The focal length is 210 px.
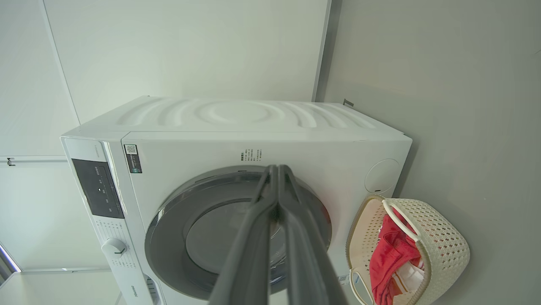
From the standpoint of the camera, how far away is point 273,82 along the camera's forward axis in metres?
0.963

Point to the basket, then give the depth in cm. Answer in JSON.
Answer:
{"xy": [443, 250], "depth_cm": 34.4}

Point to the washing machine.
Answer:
(236,123)

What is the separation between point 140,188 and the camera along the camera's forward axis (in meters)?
0.403

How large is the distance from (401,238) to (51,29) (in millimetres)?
1337

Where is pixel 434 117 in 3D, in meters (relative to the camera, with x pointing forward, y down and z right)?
(0.452, -0.074, 0.370)

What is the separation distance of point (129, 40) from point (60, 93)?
37.3 cm

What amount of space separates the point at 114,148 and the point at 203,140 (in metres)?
0.152

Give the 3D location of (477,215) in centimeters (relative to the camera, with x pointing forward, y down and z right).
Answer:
(37.3, 12.1, 39.5)

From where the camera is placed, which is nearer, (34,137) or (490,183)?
(490,183)

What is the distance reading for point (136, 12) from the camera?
30.01 inches

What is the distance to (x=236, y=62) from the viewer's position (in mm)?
899

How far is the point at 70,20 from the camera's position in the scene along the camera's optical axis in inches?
29.30

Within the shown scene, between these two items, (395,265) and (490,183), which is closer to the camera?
(490,183)

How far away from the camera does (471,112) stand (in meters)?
0.377

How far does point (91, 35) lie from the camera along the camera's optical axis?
0.775m

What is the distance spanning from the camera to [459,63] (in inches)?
15.62

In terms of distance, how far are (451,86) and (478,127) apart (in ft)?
0.337

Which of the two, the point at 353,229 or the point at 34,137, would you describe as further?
the point at 34,137
